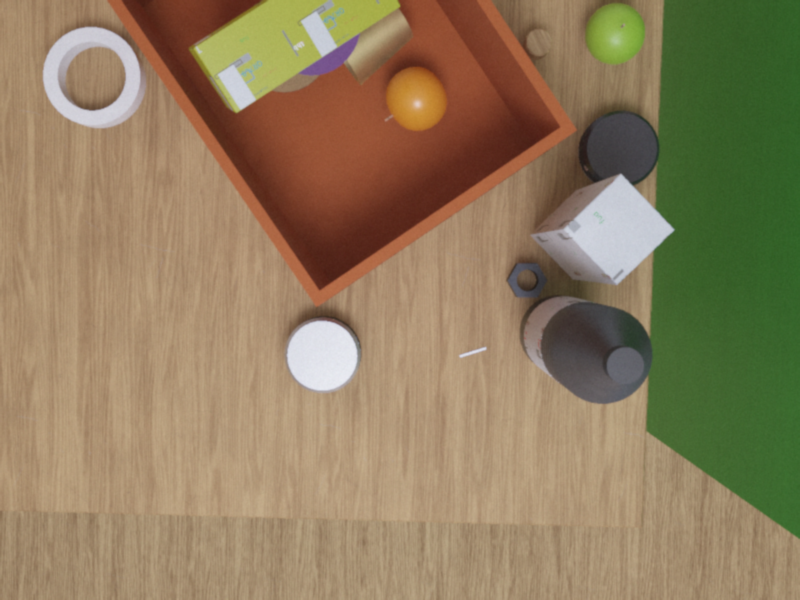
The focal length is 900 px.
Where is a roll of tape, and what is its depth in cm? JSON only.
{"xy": [62, 62], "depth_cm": 100.4}
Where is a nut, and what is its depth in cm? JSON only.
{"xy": [537, 286], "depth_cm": 101.5}
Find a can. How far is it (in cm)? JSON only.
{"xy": [619, 147], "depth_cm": 99.3}
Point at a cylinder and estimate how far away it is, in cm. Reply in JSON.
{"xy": [537, 44], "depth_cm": 99.9}
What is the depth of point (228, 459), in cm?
104.4
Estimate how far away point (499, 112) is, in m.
1.023
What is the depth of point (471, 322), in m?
1.037
